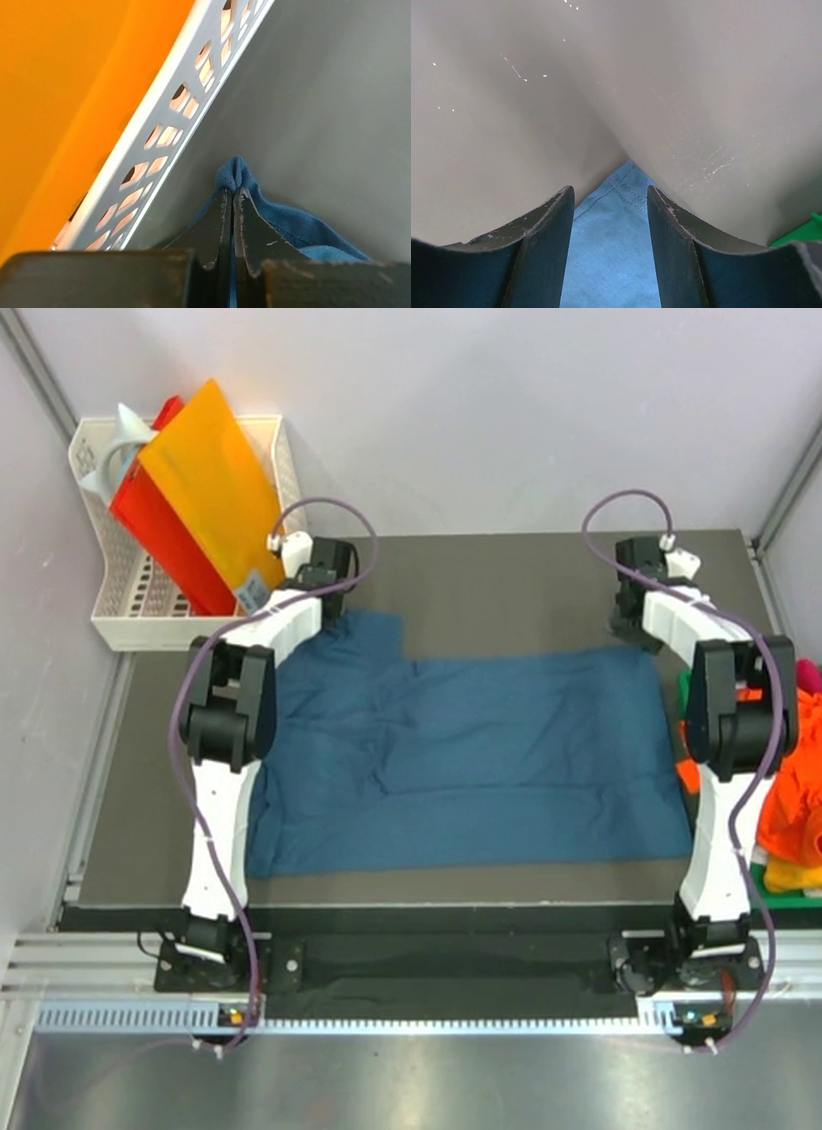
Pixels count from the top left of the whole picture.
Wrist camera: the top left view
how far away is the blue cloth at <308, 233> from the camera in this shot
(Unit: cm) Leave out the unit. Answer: 14.8
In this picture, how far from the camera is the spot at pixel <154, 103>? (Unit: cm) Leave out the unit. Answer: 7.0
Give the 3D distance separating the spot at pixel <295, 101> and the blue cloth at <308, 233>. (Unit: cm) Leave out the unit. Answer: 6.3
